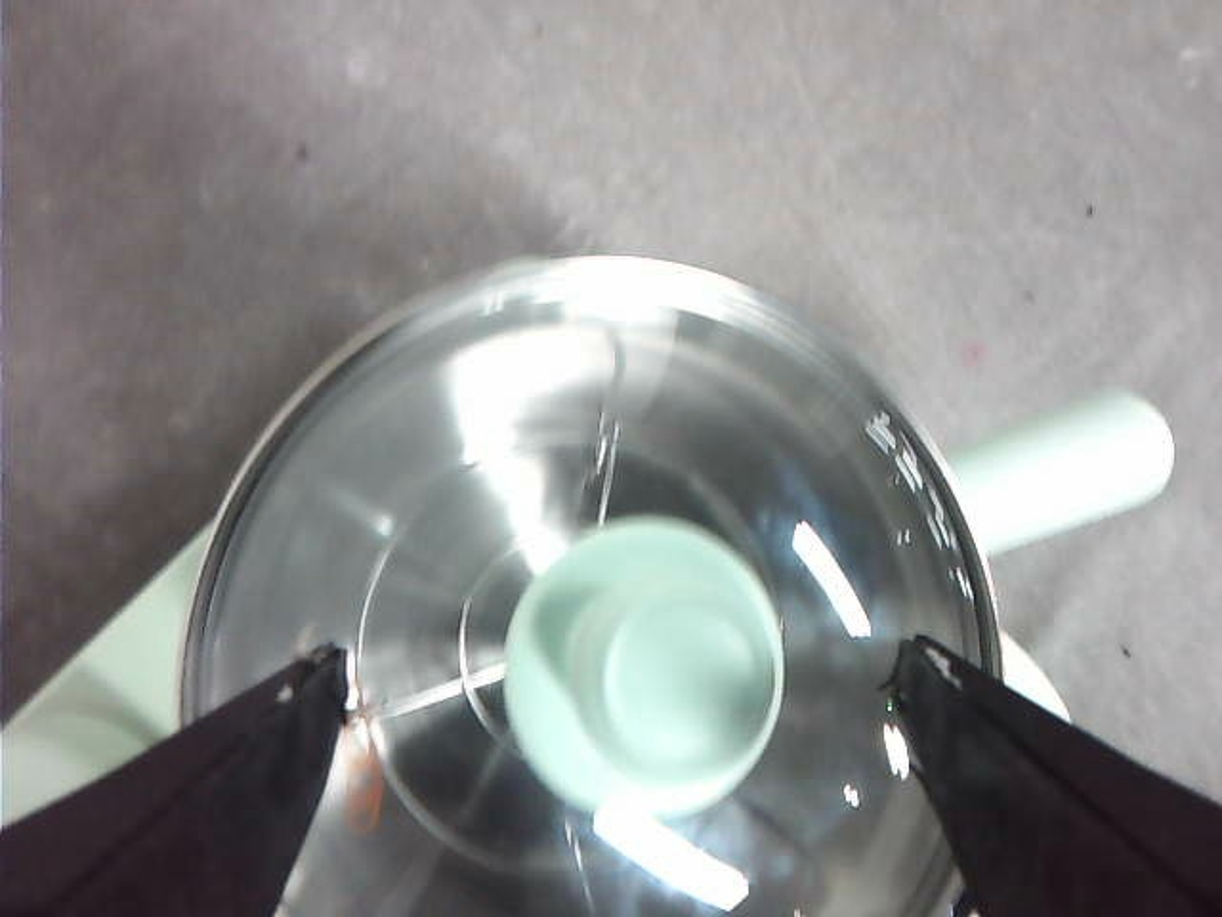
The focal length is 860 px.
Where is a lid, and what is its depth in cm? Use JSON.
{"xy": [621, 535], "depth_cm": 14.7}
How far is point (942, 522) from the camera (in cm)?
18.3
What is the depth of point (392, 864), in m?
0.18
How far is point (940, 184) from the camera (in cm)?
36.9
